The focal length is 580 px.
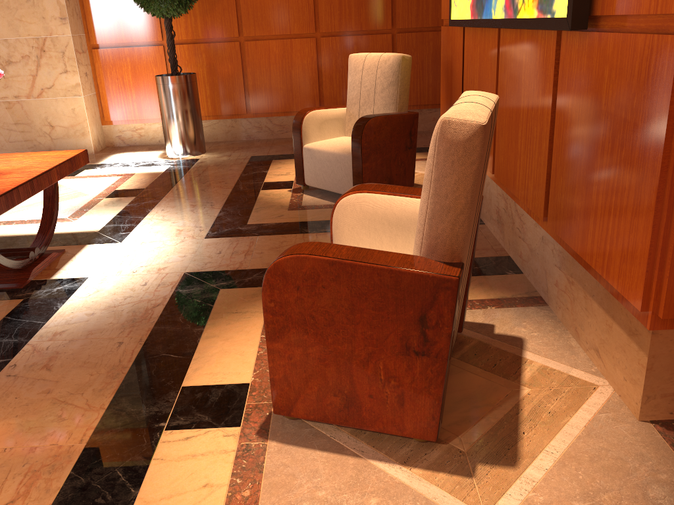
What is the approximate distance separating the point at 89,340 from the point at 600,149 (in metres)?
2.07

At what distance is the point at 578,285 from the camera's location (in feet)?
7.13

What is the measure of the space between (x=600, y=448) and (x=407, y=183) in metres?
2.68

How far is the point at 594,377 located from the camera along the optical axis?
200cm

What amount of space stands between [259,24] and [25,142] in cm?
274

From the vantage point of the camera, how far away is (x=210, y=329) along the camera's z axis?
246 cm

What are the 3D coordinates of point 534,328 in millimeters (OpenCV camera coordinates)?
(790, 397, 2330)

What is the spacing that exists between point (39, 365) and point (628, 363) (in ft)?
6.91

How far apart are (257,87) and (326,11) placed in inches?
42.3

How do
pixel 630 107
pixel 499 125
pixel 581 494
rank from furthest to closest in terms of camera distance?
pixel 499 125 → pixel 630 107 → pixel 581 494

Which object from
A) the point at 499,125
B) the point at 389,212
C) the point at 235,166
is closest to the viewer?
the point at 389,212

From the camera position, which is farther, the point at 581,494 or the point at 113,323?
the point at 113,323

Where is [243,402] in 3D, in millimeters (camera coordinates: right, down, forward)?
(-314, 584, 1967)

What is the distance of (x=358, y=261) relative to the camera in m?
1.56

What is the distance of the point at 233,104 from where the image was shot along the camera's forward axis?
20.8 feet

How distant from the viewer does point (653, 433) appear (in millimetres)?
1725

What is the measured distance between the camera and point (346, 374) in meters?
1.69

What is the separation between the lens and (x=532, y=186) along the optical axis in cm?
253

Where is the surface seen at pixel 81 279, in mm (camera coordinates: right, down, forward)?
(-1326, 259, 3024)

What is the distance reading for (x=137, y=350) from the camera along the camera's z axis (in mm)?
2317

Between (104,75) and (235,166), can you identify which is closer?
(235,166)

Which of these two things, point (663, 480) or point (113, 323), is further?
point (113, 323)

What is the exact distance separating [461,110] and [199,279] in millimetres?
1862
